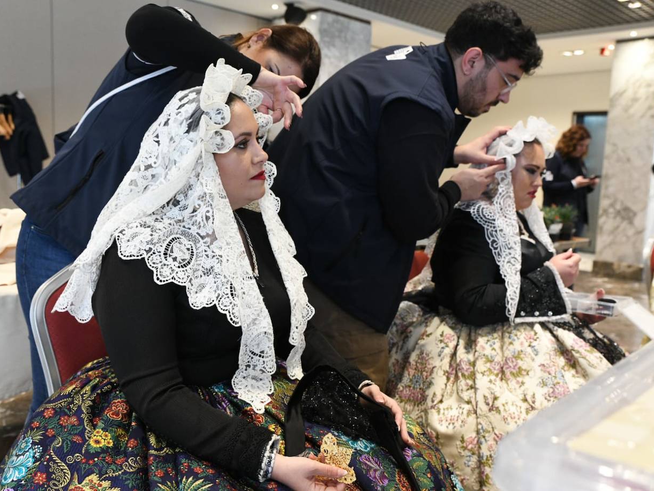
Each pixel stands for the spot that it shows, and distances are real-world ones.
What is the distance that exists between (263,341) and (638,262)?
6.82 metres

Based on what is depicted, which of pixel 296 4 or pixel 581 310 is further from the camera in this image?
pixel 296 4

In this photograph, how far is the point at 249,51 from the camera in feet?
6.16

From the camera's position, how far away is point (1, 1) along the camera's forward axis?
490 cm

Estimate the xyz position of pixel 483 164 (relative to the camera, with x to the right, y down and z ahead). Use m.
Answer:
(0.55, -0.28, 2.14)

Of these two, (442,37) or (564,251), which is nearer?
(564,251)

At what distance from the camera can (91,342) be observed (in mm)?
1544

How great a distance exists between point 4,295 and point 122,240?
1.16 metres

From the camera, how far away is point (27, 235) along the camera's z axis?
5.41ft

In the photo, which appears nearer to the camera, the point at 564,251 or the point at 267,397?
the point at 267,397

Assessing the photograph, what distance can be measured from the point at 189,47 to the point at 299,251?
660mm

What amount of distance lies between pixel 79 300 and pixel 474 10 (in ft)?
4.48

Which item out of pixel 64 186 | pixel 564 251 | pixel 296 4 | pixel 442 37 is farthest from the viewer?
pixel 442 37

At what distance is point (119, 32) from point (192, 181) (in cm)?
489

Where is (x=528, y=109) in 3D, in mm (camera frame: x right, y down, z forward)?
(3453, -2321, 10393)

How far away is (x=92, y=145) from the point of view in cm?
159

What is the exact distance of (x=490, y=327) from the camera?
6.59 feet

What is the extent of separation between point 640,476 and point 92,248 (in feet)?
3.47

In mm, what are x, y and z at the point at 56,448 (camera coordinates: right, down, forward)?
(-502, 377, 1136)

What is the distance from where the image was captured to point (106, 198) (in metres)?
1.59

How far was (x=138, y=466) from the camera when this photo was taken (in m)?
1.13

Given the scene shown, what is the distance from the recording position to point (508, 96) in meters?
1.98

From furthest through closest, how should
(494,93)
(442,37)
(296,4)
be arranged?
(442,37)
(296,4)
(494,93)
